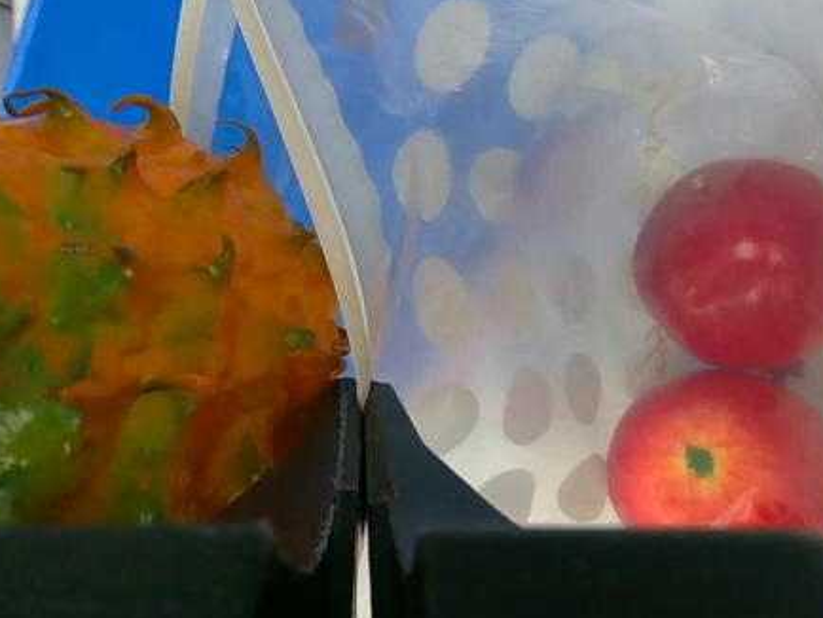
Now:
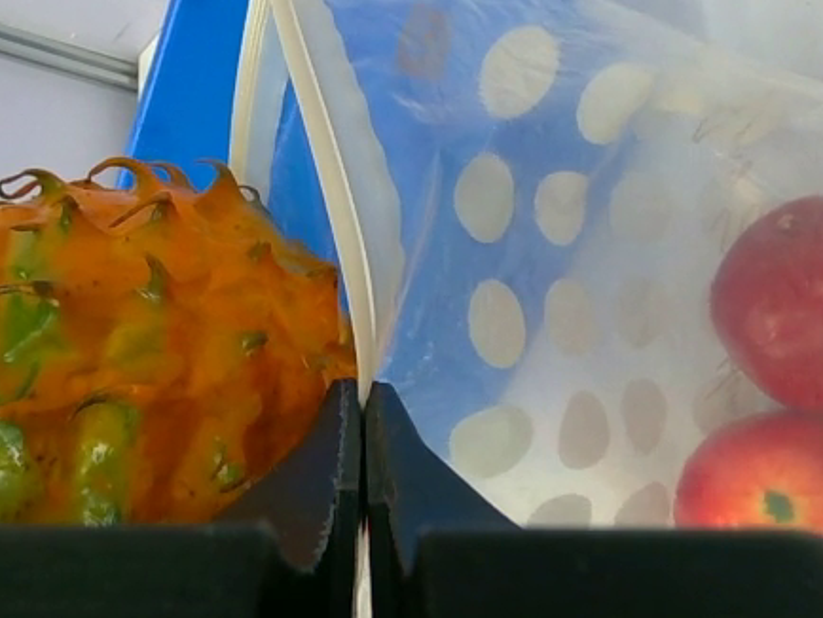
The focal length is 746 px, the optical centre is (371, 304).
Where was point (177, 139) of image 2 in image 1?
[66, 70]
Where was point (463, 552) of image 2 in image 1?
on the gripper
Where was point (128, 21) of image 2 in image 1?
out of view
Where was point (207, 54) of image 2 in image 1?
out of view
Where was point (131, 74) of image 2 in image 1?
out of view
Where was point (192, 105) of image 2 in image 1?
[82, 32]
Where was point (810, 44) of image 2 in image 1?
[747, 5]
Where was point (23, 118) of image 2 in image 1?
out of view
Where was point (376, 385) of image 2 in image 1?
on the gripper
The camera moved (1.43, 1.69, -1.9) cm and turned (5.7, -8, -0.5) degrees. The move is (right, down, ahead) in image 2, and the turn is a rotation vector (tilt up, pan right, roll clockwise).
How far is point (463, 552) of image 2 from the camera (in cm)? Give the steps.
Same point in image 1: it moves with the camera, so can't triangulate
Depth ≈ 3.4 cm
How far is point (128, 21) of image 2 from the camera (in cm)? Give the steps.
Same point in image 1: out of view, so can't triangulate
Depth ≈ 92.5 cm
